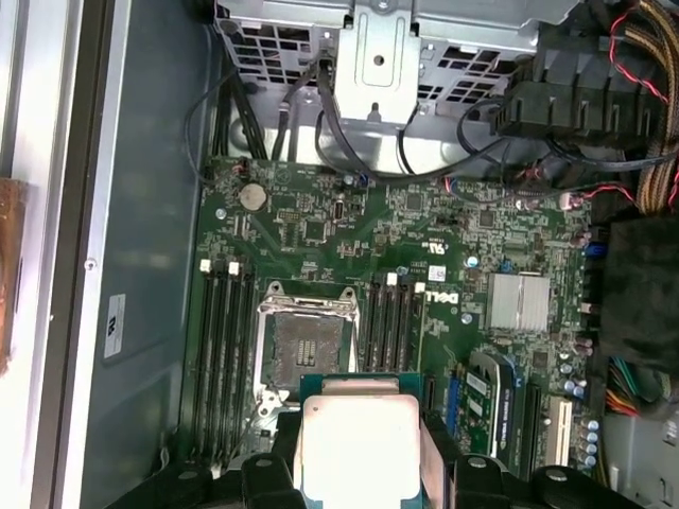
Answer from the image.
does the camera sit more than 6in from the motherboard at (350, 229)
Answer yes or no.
yes
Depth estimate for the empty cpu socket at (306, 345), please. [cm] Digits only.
31.8
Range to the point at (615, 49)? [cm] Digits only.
25.1
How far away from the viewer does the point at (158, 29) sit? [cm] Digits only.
21.3
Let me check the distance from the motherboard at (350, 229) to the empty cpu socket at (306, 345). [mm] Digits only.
94
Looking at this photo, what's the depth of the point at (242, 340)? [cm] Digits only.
31.5
